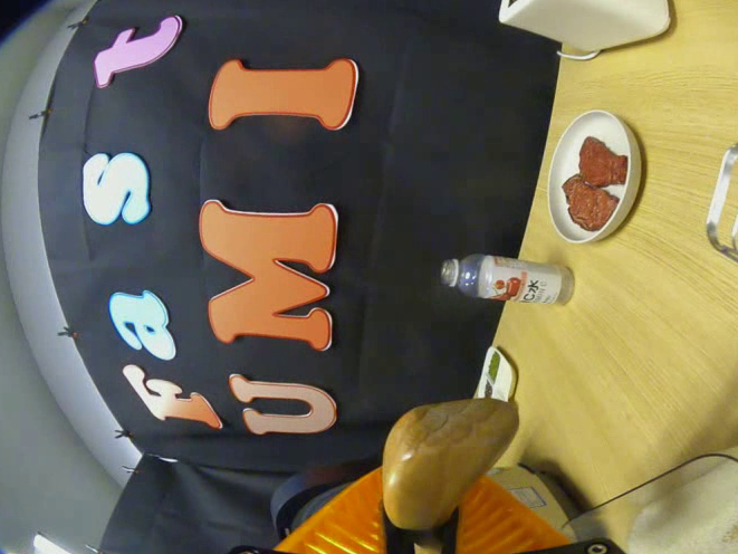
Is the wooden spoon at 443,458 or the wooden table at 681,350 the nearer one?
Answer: The wooden spoon
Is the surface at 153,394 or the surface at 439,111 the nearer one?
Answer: The surface at 439,111
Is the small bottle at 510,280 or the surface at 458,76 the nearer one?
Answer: The small bottle at 510,280
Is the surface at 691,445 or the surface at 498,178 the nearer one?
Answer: The surface at 691,445
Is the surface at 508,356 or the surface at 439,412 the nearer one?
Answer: The surface at 439,412
